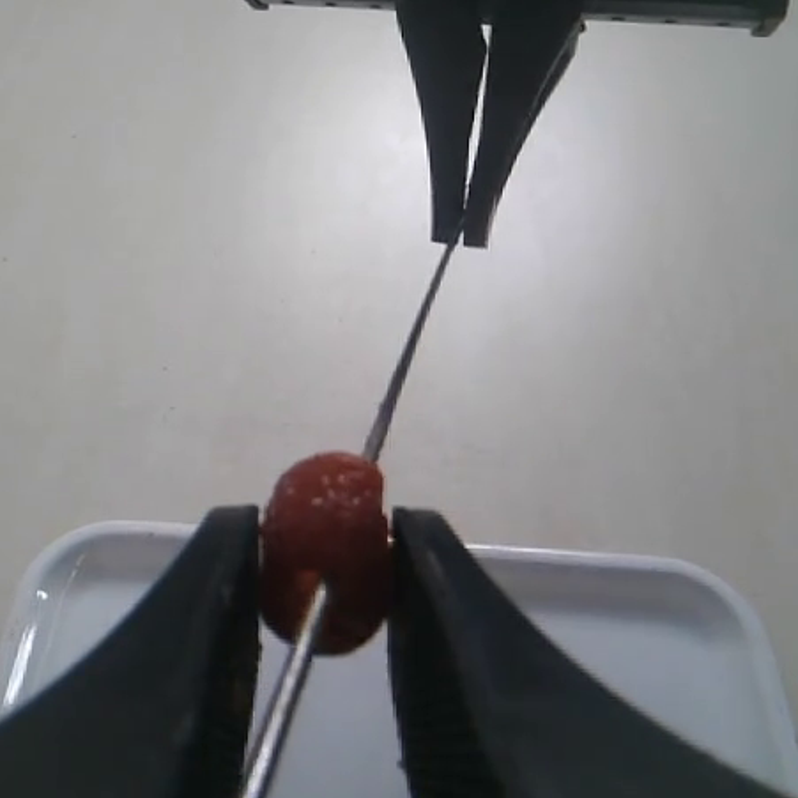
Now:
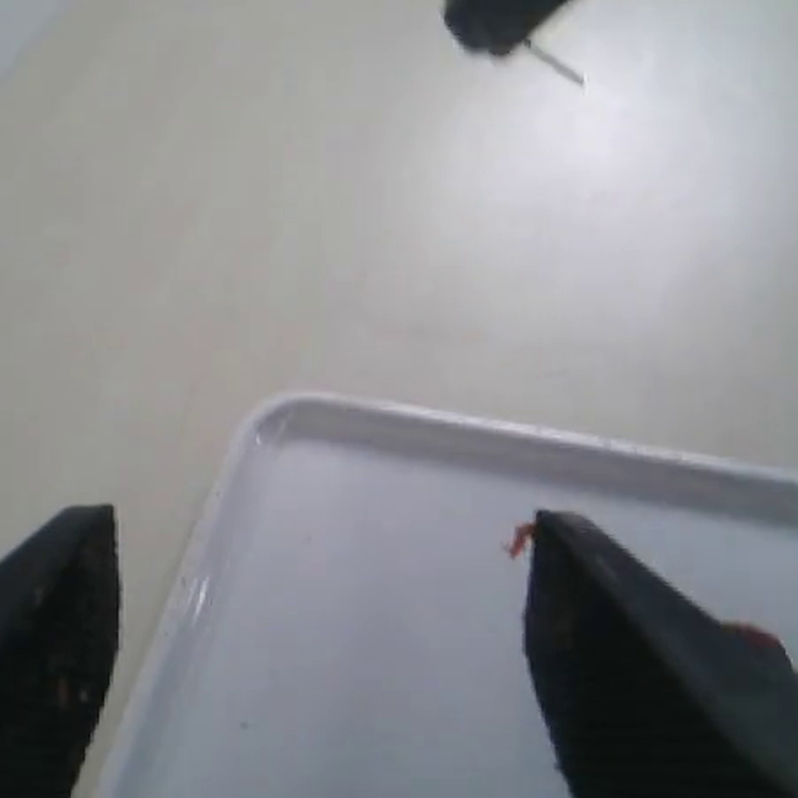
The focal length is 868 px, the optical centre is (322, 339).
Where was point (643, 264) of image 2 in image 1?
[459, 334]
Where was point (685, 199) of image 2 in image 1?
[497, 259]
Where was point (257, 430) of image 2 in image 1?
[44, 579]
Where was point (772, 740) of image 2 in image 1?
on the gripper
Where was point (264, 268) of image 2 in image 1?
[57, 376]
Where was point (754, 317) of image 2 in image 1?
[570, 382]
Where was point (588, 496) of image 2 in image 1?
hidden
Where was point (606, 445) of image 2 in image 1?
hidden
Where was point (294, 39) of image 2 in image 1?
[89, 110]
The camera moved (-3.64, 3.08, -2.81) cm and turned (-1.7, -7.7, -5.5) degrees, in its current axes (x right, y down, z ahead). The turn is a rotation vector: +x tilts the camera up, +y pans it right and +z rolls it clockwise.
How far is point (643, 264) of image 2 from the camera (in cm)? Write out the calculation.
Match in image 1: (459, 334)
Lens distortion: small
With the camera's turn undone = (459, 334) rotated by (1.7, 7.7, 5.5) degrees = (583, 327)
Disparity in y = 327 - 264 = 63 px
Pixels from centre = 327 - 339 = -12 px
Depth = (focal length · move down - pixels from centre · move ahead) / disparity = (868 · 3.08 - (-12) · (-2.81)) / 63 = (2673.44 - 33.72) / 63 = 2639.72 / 63 = 41.9 cm
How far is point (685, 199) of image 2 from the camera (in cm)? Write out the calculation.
Match in image 1: (497, 259)
Lens distortion: small
With the camera's turn undone = (497, 259) rotated by (1.7, 7.7, 5.5) degrees = (632, 253)
Disparity in y = 253 - 199 = 54 px
Pixels from centre = 253 - 339 = -86 px
Depth = (focal length · move down - pixels from centre · move ahead) / disparity = (868 · 3.08 - (-86) · (-2.81)) / 54 = (2673.44 - 241.66) / 54 = 2431.78 / 54 = 45.0 cm
